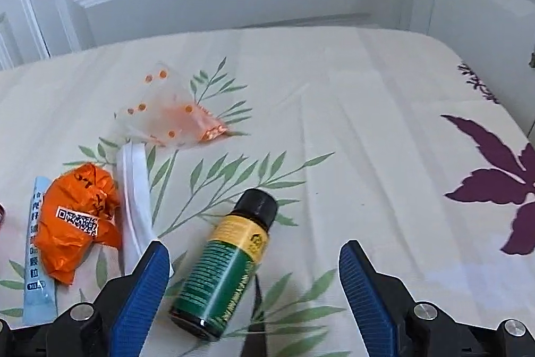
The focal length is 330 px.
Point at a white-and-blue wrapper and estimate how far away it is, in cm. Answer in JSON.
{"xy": [40, 288], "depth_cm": 13.0}
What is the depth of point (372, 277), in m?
0.092
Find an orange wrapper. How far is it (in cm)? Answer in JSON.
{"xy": [81, 202], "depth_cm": 13.3}
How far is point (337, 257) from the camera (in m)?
0.145
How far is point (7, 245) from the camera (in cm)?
15.6
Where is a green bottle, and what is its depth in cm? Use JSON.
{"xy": [211, 293], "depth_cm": 11.6}
